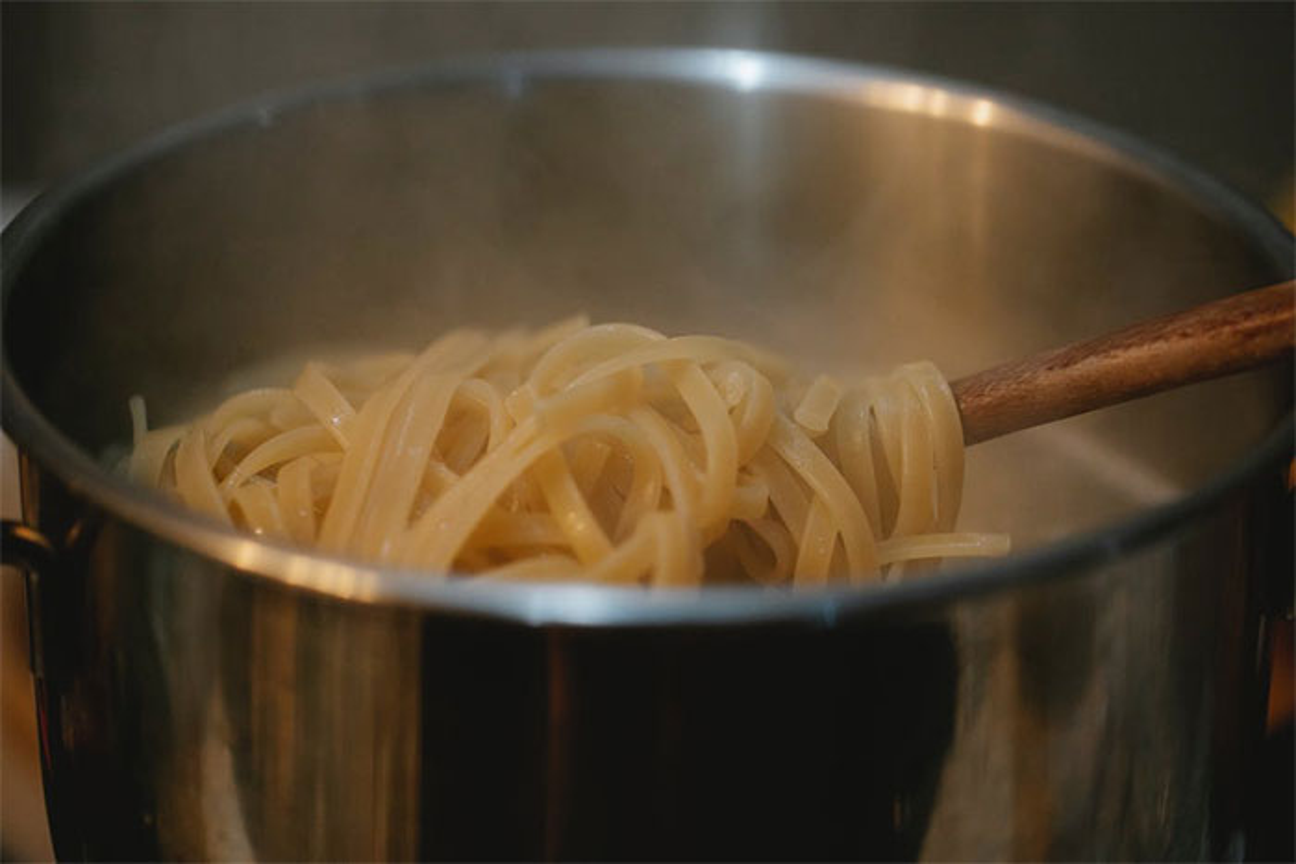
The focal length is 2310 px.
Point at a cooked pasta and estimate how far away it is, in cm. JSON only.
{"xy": [582, 459], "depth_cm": 39.5}
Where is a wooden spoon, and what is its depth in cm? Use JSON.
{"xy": [1132, 363], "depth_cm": 38.8}
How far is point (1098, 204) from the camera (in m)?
0.444
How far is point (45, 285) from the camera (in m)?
0.401
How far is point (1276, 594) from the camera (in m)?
0.358
